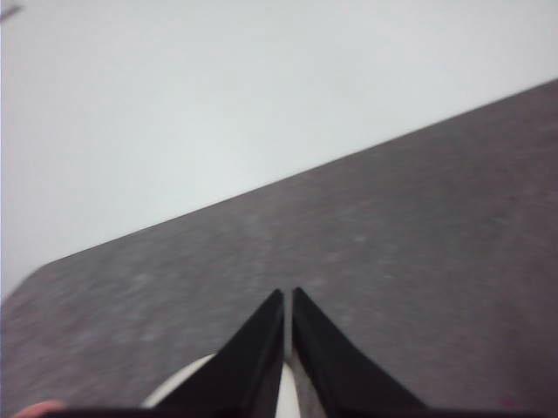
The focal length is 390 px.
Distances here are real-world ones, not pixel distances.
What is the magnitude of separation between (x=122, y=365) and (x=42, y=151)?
524 mm

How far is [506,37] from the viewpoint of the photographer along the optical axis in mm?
643

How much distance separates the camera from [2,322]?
2.619 ft

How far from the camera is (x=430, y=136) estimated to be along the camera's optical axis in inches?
27.19

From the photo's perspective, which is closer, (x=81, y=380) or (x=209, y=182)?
(x=81, y=380)

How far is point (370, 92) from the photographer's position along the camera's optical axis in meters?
0.707

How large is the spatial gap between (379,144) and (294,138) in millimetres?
163

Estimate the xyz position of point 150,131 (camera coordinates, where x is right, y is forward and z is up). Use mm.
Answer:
(-267, 778, 150)

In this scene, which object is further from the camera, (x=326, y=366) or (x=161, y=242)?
(x=161, y=242)

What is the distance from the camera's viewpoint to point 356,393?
0.229 ft

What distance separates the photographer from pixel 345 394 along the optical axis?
69 mm

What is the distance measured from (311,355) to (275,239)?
539 millimetres

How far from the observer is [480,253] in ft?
1.384

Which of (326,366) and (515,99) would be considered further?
(515,99)

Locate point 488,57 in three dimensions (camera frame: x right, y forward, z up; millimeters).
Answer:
(339, 661, 251)

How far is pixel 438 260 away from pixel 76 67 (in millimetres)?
705

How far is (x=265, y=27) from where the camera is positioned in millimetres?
671

